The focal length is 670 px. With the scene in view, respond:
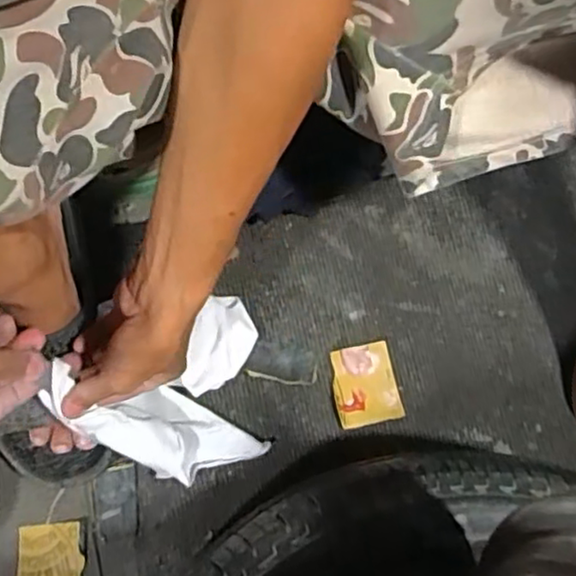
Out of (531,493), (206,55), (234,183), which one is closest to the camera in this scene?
(206,55)

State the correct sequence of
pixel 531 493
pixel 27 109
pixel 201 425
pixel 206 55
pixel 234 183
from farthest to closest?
pixel 201 425 > pixel 531 493 > pixel 234 183 > pixel 206 55 > pixel 27 109

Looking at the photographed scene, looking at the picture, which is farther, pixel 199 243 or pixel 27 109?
pixel 199 243

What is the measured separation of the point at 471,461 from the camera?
0.478 meters

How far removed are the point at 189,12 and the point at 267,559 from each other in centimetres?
33.5

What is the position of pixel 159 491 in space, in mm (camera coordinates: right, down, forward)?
(-109, 170, 572)

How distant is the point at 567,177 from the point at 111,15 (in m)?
0.516

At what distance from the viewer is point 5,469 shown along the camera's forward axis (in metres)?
0.567

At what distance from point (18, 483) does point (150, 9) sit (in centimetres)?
42.4

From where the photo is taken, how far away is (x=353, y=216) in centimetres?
65.1

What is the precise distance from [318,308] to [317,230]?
7.7 centimetres

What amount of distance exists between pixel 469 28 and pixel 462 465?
0.938 feet

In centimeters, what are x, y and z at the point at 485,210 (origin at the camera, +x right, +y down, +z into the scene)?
(19.1, -7.6, 65.7)

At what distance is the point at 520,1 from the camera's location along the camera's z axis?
1.196 ft

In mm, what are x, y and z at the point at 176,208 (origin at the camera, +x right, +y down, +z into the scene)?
(-68, -48, 401)

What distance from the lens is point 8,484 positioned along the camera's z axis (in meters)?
0.569

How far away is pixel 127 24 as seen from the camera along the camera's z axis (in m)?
0.309

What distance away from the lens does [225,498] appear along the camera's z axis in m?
0.570

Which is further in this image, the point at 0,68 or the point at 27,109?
the point at 27,109

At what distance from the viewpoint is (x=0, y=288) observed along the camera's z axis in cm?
44.8

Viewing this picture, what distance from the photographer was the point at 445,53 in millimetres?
404

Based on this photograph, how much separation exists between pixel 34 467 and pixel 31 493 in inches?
1.10

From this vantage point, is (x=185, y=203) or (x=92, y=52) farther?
(x=185, y=203)
